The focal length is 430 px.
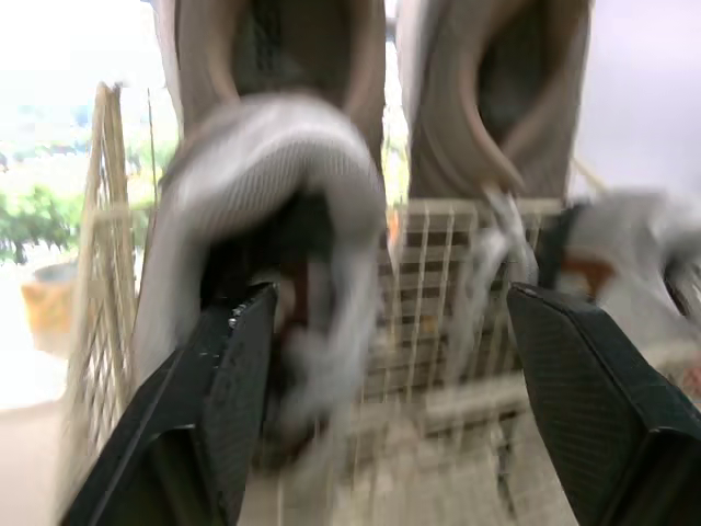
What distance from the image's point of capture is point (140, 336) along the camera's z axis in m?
0.083

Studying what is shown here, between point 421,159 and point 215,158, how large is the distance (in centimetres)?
12.6

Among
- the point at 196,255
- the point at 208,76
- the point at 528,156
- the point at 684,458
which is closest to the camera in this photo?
the point at 684,458

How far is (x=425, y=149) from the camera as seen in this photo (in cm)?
19.1

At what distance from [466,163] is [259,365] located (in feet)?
0.448

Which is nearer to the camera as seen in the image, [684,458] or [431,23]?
[684,458]

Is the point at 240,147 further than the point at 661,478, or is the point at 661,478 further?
the point at 240,147

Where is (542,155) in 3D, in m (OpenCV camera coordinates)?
(0.090, -0.051, 0.204)

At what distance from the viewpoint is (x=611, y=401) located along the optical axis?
63 mm

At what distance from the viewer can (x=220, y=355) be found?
0.067 m

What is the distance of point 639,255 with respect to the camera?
17.5 centimetres

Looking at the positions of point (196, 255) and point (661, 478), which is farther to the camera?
point (196, 255)

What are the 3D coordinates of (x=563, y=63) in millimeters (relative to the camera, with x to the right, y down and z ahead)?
(94, -90, 192)

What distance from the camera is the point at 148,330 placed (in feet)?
0.265

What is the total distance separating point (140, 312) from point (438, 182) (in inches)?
5.71

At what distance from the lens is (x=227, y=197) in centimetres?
8.0

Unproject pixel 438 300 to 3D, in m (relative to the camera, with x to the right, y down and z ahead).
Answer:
(0.041, 0.018, 0.207)

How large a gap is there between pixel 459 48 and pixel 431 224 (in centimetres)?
7.2

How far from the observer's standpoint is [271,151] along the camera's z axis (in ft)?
0.277

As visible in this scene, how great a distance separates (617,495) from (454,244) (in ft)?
0.464

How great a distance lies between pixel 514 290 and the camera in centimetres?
10.4

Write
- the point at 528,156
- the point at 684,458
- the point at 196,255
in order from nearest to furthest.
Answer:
the point at 684,458
the point at 196,255
the point at 528,156

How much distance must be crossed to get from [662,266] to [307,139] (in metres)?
0.166
